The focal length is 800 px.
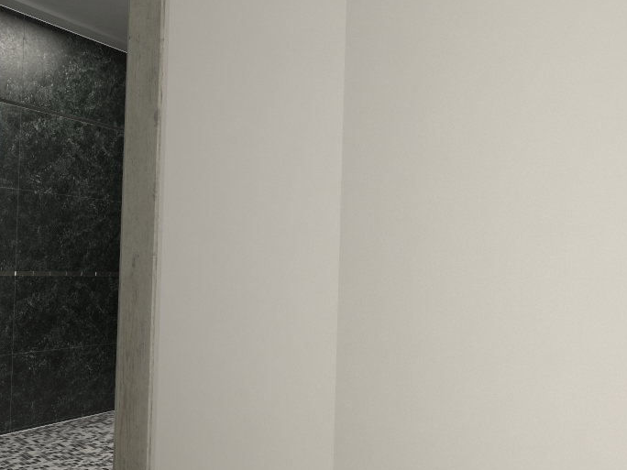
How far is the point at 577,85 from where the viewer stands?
2.24m

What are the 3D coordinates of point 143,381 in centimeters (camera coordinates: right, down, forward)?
(-64, 55, 309)

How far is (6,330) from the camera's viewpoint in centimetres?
548

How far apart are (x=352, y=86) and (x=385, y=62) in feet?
0.48

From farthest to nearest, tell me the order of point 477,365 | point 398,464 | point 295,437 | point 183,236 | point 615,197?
1. point 183,236
2. point 295,437
3. point 398,464
4. point 477,365
5. point 615,197

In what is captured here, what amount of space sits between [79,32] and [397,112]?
4032 millimetres

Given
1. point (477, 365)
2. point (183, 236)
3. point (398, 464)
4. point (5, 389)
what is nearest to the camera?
point (477, 365)

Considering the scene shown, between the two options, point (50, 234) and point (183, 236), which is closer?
point (183, 236)

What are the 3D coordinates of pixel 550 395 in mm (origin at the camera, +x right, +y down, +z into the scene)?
(681, 462, 2243)

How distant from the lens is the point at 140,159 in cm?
315

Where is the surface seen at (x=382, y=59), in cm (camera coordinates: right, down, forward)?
(23, -58, 266)

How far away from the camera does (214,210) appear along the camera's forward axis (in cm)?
298

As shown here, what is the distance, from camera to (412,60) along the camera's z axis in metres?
2.59

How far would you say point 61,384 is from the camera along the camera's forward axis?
590cm

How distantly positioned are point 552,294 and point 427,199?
512 millimetres

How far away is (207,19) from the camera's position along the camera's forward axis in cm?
303

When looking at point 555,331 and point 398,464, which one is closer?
point 555,331

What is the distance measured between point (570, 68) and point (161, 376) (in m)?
1.83

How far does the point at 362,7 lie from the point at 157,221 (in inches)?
43.5

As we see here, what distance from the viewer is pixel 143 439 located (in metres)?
3.07

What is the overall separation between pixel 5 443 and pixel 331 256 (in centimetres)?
338

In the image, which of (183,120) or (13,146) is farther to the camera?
(13,146)

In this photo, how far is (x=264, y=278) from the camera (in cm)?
287
